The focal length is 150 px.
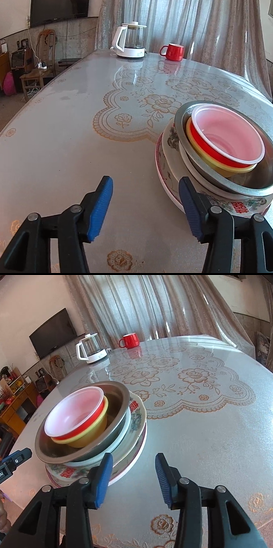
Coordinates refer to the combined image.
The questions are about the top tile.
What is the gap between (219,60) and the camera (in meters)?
1.496

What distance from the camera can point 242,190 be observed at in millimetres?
108

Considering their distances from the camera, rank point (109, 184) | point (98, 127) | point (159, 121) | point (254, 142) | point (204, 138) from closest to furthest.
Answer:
point (109, 184)
point (204, 138)
point (254, 142)
point (98, 127)
point (159, 121)

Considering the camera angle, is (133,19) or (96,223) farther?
(133,19)

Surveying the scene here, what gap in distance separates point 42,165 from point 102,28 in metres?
1.897

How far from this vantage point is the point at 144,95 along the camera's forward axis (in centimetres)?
36.7

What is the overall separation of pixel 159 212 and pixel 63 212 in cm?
12.2

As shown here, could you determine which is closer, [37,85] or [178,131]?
[178,131]

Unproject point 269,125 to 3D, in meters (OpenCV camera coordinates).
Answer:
(0.434, -0.038, 0.357)

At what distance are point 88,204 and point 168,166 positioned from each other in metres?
0.105

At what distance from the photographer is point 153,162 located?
0.216 m

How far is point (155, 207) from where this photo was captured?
16.6 centimetres

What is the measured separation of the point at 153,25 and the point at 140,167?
183.3 centimetres

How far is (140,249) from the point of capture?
0.127 meters

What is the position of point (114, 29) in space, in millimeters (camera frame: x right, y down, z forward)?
(-282, -1302, 1516)

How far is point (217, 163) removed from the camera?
0.473ft

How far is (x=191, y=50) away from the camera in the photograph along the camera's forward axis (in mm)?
1557
